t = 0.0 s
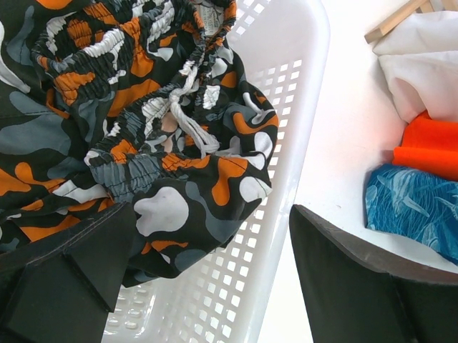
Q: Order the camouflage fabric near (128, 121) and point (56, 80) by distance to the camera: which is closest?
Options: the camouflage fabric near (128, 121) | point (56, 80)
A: point (56, 80)
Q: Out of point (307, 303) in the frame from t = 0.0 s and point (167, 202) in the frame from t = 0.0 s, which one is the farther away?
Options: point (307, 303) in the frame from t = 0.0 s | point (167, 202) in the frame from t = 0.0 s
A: point (167, 202) in the frame from t = 0.0 s
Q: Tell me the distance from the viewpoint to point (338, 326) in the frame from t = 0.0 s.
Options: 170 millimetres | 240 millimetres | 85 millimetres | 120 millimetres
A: 85 millimetres
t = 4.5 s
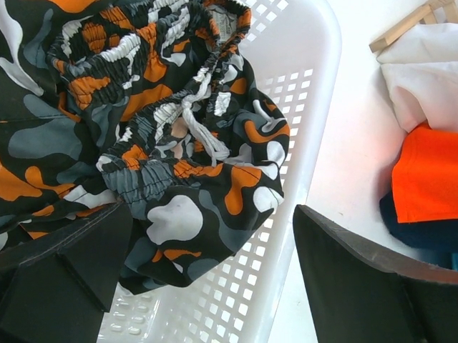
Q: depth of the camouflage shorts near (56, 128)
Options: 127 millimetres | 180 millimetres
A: 180 millimetres
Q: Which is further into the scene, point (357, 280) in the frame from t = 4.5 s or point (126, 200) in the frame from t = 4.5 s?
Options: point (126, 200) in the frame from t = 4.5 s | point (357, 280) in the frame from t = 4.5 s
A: point (126, 200) in the frame from t = 4.5 s
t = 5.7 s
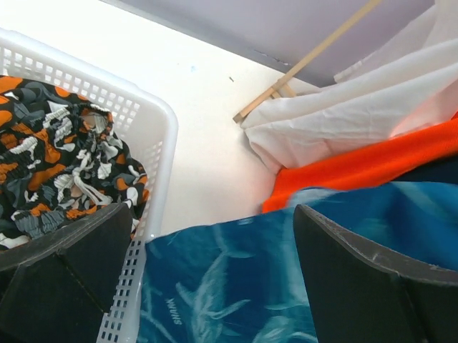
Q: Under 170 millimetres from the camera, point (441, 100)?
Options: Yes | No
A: No
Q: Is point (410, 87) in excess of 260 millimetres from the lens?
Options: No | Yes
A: Yes
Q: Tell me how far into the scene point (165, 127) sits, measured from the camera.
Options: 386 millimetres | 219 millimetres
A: 386 millimetres
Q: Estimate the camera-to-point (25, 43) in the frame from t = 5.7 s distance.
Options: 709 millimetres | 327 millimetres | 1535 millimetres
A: 327 millimetres
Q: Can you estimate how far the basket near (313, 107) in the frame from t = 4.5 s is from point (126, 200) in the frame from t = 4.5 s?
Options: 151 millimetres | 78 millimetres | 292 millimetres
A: 151 millimetres
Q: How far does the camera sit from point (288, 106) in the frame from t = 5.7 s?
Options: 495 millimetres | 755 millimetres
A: 495 millimetres
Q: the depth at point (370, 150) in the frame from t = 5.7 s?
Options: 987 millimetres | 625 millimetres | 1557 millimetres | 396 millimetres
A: 396 millimetres
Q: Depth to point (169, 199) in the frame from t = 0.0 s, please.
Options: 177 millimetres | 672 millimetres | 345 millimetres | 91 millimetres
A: 177 millimetres
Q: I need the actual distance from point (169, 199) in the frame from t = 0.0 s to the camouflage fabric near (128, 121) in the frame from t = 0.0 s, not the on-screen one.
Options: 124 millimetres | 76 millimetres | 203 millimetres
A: 76 millimetres
